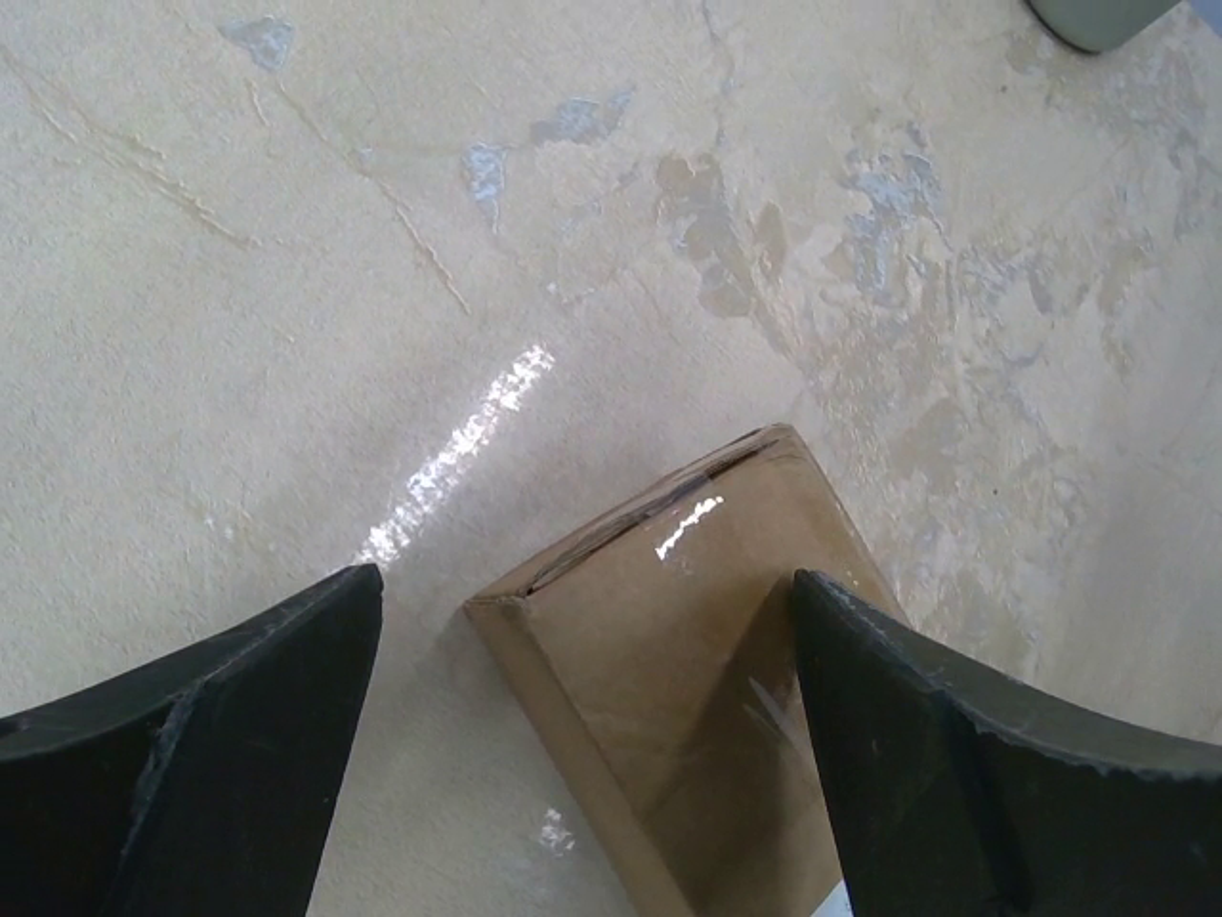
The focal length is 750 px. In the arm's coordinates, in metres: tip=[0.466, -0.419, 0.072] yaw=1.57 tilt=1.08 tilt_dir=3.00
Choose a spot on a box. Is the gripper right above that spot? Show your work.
Box: pixel (642, 644)
Where the gripper would land: (582, 587)
Offset right in the image ≈ 0.007 m
Offset up in the image ≈ -0.011 m
Image right, in the arm's axes = (cos(yaw), sin(yaw)) = (cos(1.57), sin(1.57)) = (0.001, 1.000)
Image up, in the arm's axes = (-sin(yaw), cos(yaw)) = (-1.000, 0.001)
Move = offset right × image right + offset up × image up = 0.007 × (0.001, 1.000) + (-0.011) × (-1.000, 0.001) = (0.011, 0.007) m
Target = tip + move = (0.466, -0.419) + (0.011, 0.007) = (0.477, -0.412) m
Length of the move = √(0.011² + 0.007²) = 0.013 m
Lined up (within 0.02 m)? 0.013 < 0.02, so yes
